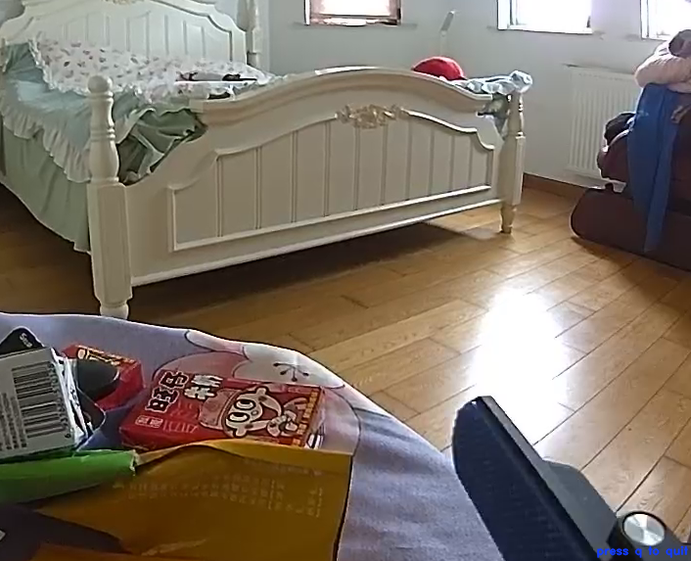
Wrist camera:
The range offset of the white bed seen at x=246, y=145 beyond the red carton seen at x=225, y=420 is 1.37 m.
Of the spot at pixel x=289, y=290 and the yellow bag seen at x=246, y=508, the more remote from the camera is the spot at pixel x=289, y=290.
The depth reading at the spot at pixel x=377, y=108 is 1.93 m.
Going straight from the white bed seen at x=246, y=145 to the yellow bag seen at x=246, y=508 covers 1.52 m.
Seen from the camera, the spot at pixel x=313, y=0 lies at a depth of 3.78 m.
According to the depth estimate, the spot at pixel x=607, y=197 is 2.43 m from the camera.
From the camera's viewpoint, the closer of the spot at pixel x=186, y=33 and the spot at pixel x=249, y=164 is the spot at pixel x=249, y=164.
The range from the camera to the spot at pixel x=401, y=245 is 2.38 m.
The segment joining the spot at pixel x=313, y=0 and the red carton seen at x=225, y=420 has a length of 4.03 m.
